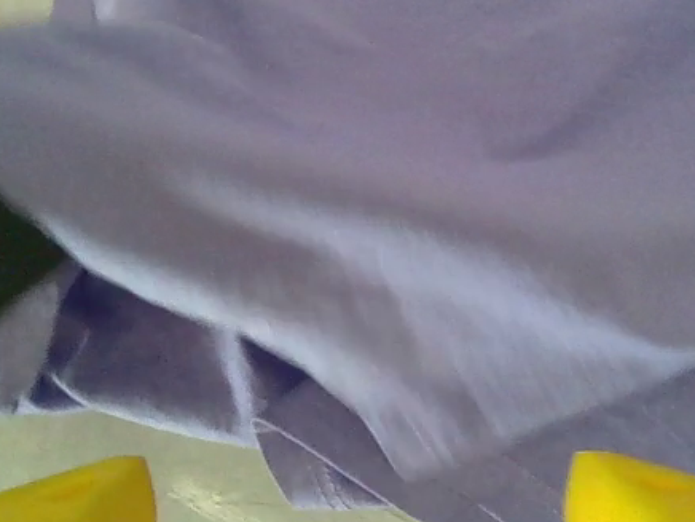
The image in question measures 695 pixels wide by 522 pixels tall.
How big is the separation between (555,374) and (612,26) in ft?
0.475

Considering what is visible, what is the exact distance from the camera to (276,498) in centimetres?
26.1

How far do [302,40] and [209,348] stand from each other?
0.500 feet

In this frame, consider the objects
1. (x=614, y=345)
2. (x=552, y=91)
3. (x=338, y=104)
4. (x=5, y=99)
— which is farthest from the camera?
(x=338, y=104)

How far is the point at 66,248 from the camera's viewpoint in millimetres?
135

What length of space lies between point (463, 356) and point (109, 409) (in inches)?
6.73

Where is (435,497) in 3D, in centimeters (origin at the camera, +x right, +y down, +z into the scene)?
(3.4, 9.0, 24.0)

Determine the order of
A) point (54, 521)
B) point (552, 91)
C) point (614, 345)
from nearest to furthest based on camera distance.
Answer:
point (54, 521), point (614, 345), point (552, 91)

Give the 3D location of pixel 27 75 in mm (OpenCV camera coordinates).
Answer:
(-64, -37, 125)

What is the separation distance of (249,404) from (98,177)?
14.9cm

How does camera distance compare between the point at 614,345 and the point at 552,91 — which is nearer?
the point at 614,345

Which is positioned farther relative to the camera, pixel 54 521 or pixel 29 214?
pixel 29 214

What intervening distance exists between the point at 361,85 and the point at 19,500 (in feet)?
0.791

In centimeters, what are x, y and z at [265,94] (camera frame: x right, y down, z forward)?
(-3.9, -7.9, 29.7)

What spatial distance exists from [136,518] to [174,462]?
0.202 meters

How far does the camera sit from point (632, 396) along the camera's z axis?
227 millimetres

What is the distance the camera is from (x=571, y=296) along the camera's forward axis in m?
0.224

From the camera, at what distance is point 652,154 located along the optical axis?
0.791ft

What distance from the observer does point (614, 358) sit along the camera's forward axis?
0.734ft

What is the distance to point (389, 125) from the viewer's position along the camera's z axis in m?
0.277

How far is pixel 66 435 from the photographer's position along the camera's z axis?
29.9 cm

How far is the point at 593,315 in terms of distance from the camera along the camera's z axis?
0.223 m

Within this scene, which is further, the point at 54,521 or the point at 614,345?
the point at 614,345
